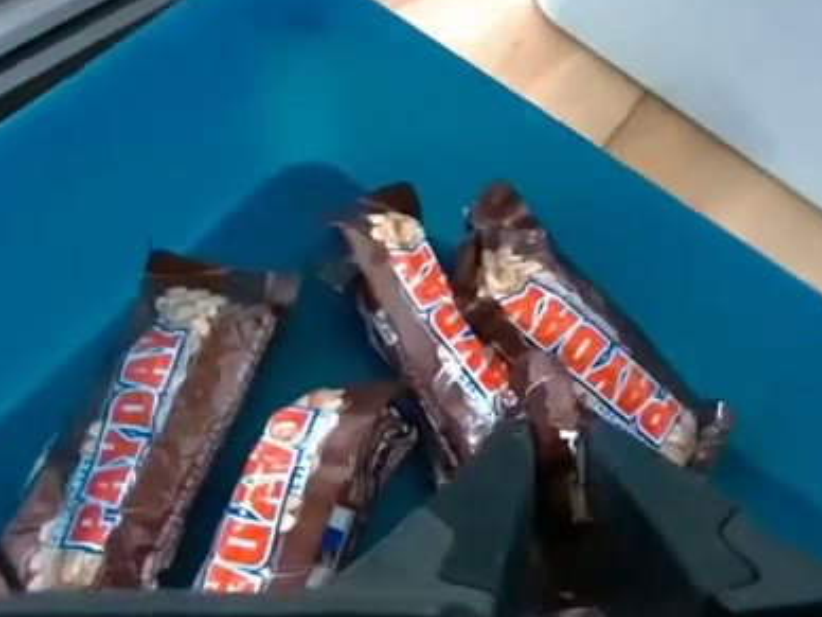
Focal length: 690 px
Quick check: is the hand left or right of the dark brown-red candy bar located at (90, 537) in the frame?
right
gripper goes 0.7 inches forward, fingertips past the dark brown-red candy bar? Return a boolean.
false
